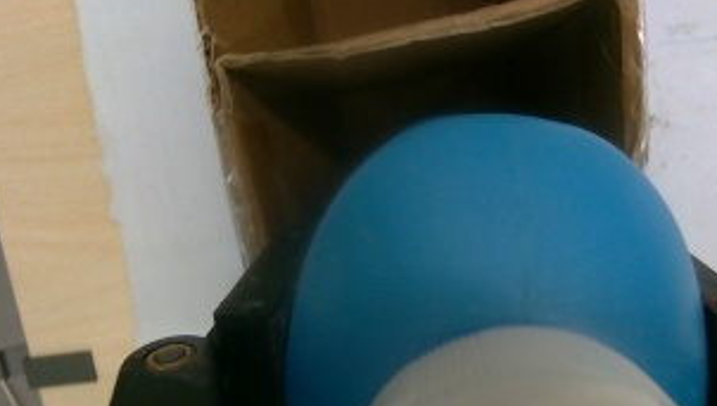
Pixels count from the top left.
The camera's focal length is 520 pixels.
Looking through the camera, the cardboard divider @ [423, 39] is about 12.4 cm away.
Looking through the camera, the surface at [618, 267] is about 6.9 cm away.
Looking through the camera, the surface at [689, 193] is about 27.5 cm away.
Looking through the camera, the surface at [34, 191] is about 33.9 cm away.
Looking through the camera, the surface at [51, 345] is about 35.3 cm away.
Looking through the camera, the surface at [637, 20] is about 11.3 cm away.
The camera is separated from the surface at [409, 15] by 27.4 cm.
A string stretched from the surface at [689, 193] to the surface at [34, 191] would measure 39.3 cm.
